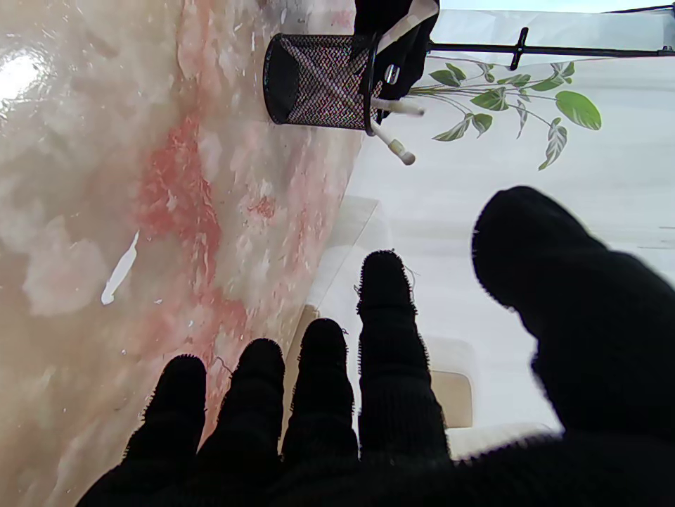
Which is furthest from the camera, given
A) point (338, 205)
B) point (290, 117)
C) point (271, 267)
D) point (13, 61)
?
point (338, 205)

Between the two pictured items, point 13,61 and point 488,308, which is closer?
point 13,61

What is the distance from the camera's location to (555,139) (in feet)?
2.663

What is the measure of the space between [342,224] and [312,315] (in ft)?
0.621

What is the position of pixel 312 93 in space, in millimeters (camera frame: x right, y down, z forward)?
(-23, -146, 350)

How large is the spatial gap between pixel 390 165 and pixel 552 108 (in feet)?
1.323

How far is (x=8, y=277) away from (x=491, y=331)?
0.577 m

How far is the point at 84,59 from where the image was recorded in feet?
0.566

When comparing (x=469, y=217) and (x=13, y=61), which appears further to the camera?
(x=469, y=217)

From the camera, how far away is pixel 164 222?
249 mm

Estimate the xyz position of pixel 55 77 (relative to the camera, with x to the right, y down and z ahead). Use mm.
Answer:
(-123, -77, 161)

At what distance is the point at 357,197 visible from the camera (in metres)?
0.741

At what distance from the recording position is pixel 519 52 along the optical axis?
100.2 centimetres

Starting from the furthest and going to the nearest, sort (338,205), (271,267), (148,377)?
(338,205)
(271,267)
(148,377)

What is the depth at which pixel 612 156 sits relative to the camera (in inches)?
30.70

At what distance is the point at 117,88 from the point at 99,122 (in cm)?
2.2

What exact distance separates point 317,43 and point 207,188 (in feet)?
0.546

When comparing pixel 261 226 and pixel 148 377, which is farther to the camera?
pixel 261 226

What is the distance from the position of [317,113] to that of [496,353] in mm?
425

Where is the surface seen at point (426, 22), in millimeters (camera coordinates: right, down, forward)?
(82, -213, 356)

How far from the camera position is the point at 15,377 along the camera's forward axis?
168mm

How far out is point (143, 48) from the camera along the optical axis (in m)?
0.206

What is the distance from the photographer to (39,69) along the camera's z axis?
15.3cm
